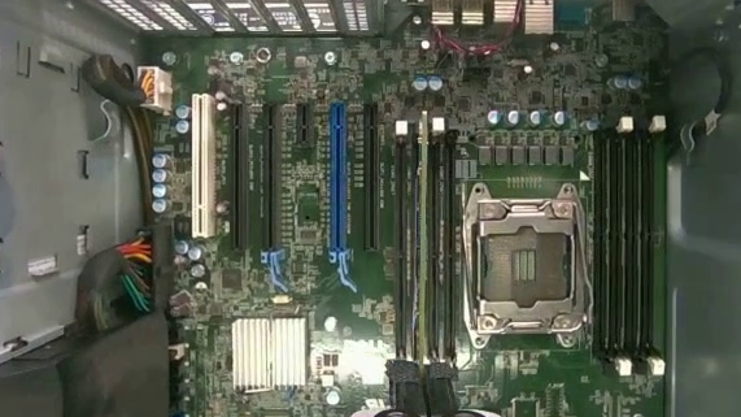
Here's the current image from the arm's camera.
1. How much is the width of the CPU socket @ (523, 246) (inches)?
Around 3.0 inches across.
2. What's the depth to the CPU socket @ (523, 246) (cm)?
The camera is 31.8 centimetres from the CPU socket @ (523, 246).
